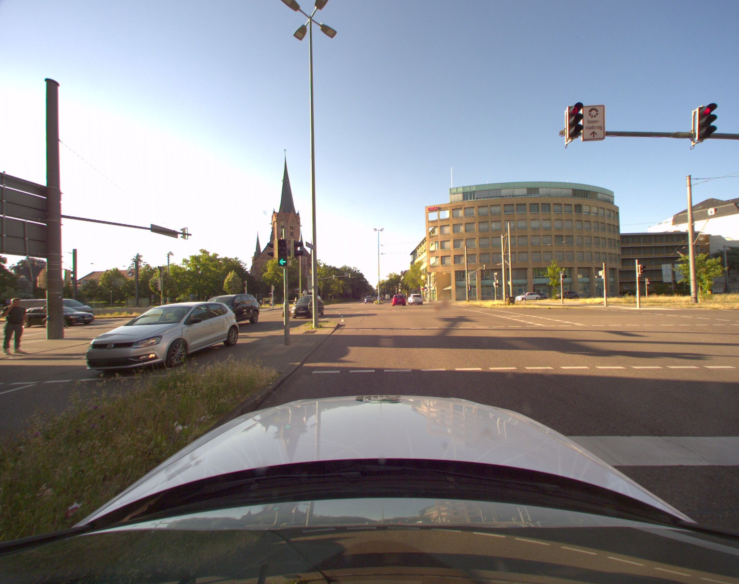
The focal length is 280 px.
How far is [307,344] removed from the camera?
27.5 ft

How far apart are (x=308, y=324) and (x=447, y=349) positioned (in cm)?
789

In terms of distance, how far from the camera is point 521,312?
58.8 ft

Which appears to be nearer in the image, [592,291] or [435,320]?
[435,320]

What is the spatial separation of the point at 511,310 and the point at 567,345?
1288 cm

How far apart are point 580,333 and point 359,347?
7.81 m

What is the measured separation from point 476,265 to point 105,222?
59.6 metres

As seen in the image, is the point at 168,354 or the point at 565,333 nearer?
the point at 168,354

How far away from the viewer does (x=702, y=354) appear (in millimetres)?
6307

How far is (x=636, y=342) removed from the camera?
7880 millimetres

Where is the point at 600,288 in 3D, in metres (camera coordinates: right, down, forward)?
(52.72, -0.36, 64.50)

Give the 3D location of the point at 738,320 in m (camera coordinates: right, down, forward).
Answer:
(16.53, 1.34, 12.56)

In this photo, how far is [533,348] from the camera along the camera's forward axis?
7215mm

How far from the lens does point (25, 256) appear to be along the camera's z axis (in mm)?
11860

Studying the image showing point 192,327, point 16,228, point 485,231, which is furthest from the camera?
point 485,231

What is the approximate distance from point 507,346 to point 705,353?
13.9 feet

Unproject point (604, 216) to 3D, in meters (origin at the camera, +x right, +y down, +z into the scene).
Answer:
(53.74, -16.93, 64.63)

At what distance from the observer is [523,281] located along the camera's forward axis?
2391 inches

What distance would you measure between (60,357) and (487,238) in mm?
64553

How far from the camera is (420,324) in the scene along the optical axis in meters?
12.6

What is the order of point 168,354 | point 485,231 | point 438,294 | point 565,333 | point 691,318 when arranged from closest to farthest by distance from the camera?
1. point 168,354
2. point 565,333
3. point 691,318
4. point 485,231
5. point 438,294

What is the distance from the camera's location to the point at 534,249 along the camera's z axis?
60137 mm

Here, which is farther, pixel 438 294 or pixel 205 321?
pixel 438 294
